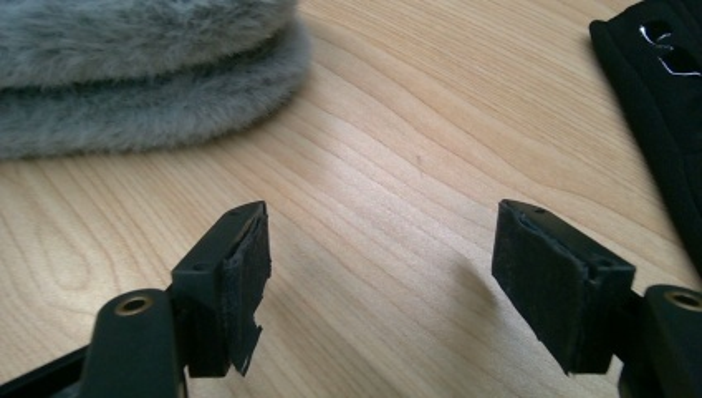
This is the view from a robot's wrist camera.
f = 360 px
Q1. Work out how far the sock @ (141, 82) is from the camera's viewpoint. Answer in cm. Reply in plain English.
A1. Approximately 12.4 centimetres.

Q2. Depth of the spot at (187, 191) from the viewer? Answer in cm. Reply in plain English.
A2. Maybe 12.6 centimetres.

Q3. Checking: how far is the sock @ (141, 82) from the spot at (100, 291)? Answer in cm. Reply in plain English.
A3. The distance is about 7.0 centimetres.

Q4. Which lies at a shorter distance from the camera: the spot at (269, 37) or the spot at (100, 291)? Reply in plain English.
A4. The spot at (100, 291) is in front.

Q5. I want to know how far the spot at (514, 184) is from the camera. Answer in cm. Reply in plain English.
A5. It's 12.7 centimetres away.

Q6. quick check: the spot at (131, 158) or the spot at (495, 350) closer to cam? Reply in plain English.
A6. The spot at (495, 350).

